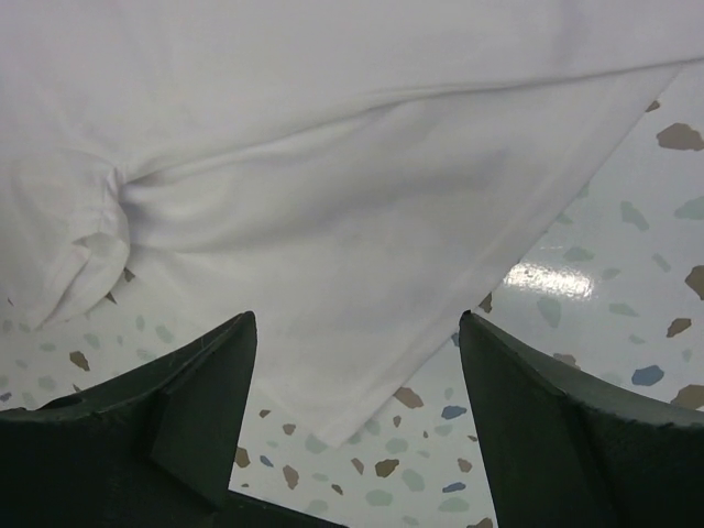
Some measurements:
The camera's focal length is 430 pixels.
Work out how far the spot at pixel (428,411) is from the camera's viewpoint. In millimeters, please. A rough figure will do. Answer in JSON.
Answer:
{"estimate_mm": 272}
Work out how far the spot at pixel (317,480) is from the camera's viewpoint. In millimeters, please. A rough figure will do. Answer in JSON.
Answer:
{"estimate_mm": 309}
Work out how far the spot at pixel (547,231) is from the camera's viewpoint. In millimeters, please. A rough figure will do. Answer in JSON.
Answer:
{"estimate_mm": 224}
Work out how far the spot at pixel (550,220) is from the camera's viewpoint. In millimeters, please. A rough figure will do. Answer in JSON.
Answer:
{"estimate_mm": 223}
